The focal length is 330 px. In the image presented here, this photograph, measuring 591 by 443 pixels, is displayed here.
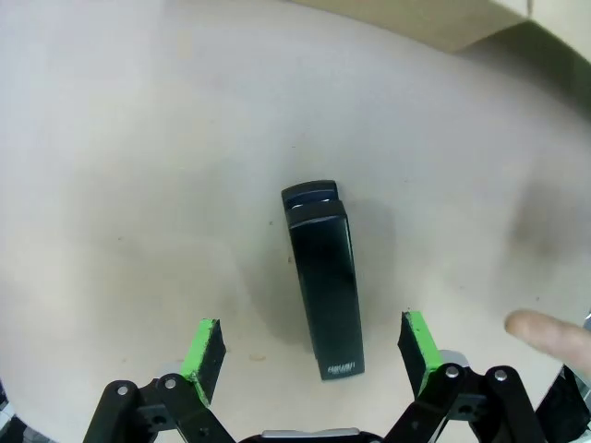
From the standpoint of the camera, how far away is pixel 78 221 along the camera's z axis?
201 millimetres

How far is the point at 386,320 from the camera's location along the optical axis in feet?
0.725

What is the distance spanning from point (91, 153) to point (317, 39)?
0.161 meters

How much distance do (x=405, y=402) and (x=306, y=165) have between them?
8.15 inches

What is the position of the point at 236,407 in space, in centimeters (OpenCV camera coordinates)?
(-4.7, 14.3, 23.9)

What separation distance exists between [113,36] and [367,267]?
0.750 ft

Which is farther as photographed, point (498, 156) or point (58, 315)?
point (58, 315)

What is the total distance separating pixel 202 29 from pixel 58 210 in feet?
0.523

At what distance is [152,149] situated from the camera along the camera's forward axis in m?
0.191

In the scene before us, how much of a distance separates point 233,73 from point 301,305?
15.3cm

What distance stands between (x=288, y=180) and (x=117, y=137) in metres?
0.114

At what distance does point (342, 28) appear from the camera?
0.574 ft

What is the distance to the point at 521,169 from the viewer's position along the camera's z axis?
19.7cm

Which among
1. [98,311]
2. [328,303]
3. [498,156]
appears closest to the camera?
[328,303]

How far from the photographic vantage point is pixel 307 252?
0.158 metres

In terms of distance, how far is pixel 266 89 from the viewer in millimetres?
184

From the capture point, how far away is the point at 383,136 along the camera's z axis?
0.628 ft

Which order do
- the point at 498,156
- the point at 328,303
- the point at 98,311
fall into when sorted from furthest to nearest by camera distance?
the point at 98,311 > the point at 498,156 > the point at 328,303

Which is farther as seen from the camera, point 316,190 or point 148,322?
point 148,322

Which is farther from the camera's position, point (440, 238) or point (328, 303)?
point (440, 238)

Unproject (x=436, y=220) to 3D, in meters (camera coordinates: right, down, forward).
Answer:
(0.092, -0.006, 0.204)

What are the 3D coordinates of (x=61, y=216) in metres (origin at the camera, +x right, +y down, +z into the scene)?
(-0.168, -0.009, 0.199)

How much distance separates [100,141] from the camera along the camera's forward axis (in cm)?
18.8
